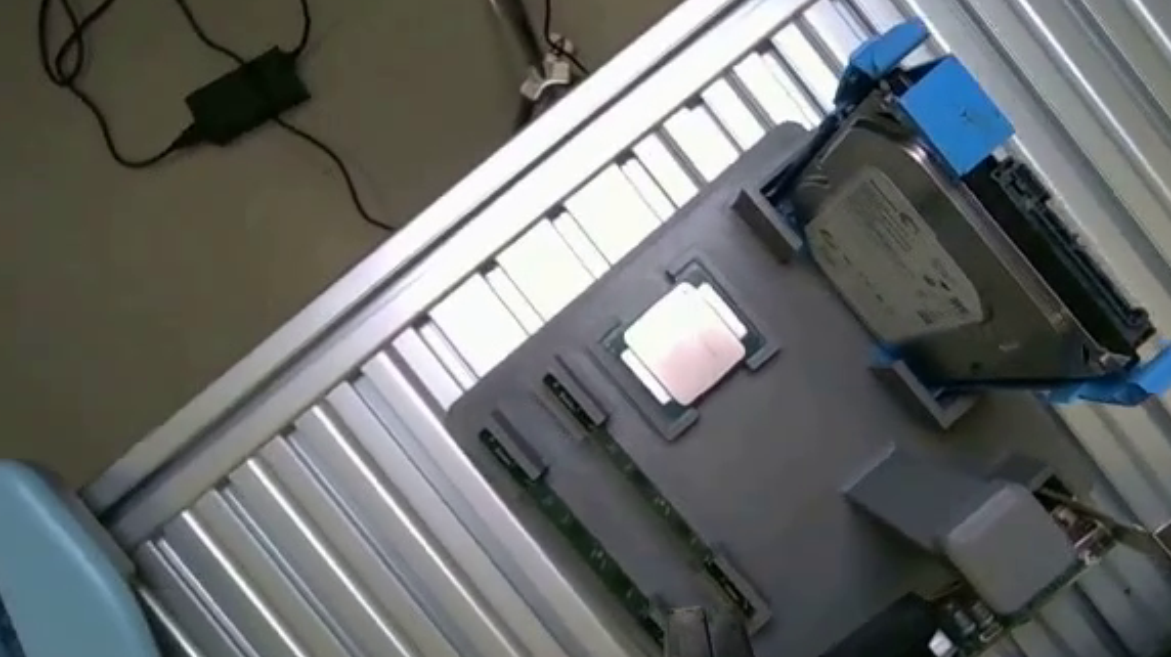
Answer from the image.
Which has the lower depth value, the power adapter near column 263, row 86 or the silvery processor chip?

The silvery processor chip

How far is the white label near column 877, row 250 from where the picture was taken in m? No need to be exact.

0.28 m

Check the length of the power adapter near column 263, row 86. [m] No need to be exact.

0.18 m

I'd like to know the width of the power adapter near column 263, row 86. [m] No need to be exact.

0.09 m

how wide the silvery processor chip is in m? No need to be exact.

0.05 m

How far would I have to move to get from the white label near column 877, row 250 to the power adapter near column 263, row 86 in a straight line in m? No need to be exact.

1.20 m

